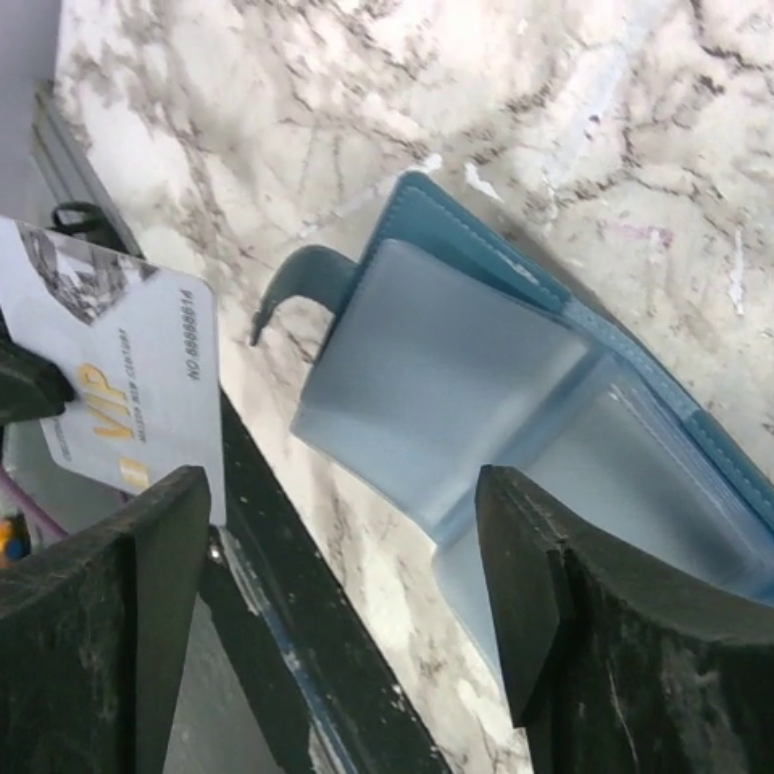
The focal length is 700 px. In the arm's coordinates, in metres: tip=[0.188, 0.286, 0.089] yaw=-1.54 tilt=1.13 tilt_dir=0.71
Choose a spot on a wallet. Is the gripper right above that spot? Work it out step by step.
Wallet: pixel (478, 371)
Going straight down, the gripper lands at: (546, 444)
Offset right in the image ≈ -0.017 m
Offset up in the image ≈ 0.019 m
Image right, in the arm's axes = (cos(yaw), sin(yaw)) = (cos(-1.54), sin(-1.54)) = (0.031, -1.000)
Image up, in the arm's axes = (-sin(yaw), cos(yaw)) = (1.000, 0.031)
Move = offset right * image right + offset up * image up = -0.017 * (0.031, -1.000) + 0.019 * (1.000, 0.031) = (0.018, 0.018) m
Goal = tip + move = (0.188, 0.286) + (0.018, 0.018) = (0.206, 0.304) m
Length of the move = sqrt(0.018^2 + 0.018^2) = 0.025 m
Lined up (within 0.02 m)? 0.025 >= 0.02, so no
